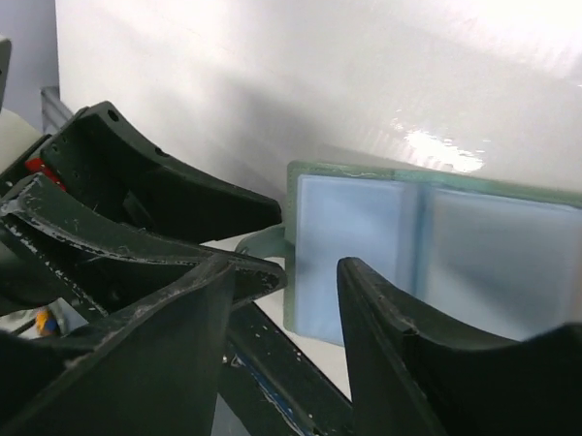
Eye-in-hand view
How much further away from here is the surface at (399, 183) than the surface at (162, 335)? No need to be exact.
12 centimeters
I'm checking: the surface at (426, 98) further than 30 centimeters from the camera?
nope
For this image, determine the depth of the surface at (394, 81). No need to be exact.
18 centimeters
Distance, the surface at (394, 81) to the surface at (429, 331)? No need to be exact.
14 centimeters
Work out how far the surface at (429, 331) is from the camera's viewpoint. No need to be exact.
7 centimeters
